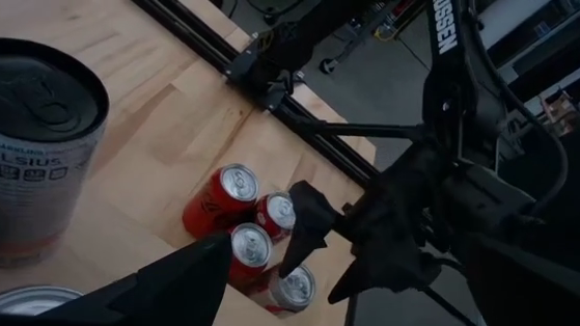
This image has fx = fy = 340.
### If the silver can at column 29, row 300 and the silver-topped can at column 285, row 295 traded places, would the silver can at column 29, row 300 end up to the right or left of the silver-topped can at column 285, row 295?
right

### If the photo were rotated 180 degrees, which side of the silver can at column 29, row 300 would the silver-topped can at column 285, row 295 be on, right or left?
left

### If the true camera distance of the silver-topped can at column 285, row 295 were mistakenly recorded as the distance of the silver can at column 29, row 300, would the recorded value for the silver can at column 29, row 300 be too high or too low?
too high

